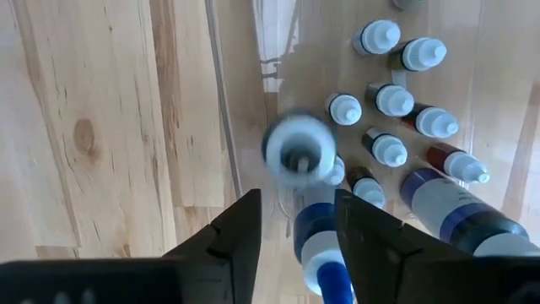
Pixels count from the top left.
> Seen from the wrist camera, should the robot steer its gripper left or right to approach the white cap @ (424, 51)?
right
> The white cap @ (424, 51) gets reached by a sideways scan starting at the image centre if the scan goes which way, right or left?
right
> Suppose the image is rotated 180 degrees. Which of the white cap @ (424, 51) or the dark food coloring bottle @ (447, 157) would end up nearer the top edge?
the dark food coloring bottle
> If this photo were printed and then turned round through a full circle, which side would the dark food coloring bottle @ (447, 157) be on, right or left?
right
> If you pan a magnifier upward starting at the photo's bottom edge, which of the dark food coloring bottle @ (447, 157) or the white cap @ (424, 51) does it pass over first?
the dark food coloring bottle
